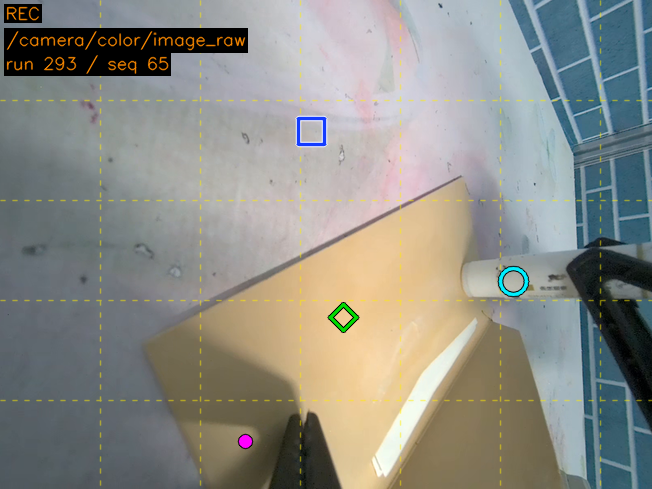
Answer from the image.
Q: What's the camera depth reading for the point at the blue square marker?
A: Roughly 117 mm.
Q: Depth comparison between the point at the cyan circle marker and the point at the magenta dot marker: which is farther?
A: The point at the cyan circle marker.
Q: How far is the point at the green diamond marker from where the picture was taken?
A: Roughly 115 mm.
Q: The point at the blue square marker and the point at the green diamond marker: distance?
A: Roughly 73 mm.
